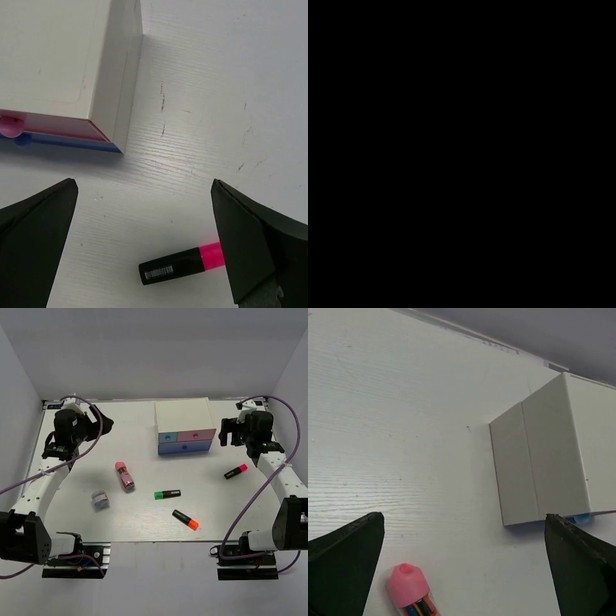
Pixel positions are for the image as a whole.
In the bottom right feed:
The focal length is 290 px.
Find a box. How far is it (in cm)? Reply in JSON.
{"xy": [589, 456], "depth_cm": 33.8}
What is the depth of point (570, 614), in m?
0.11
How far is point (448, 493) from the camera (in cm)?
41.3
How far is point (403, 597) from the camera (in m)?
0.32
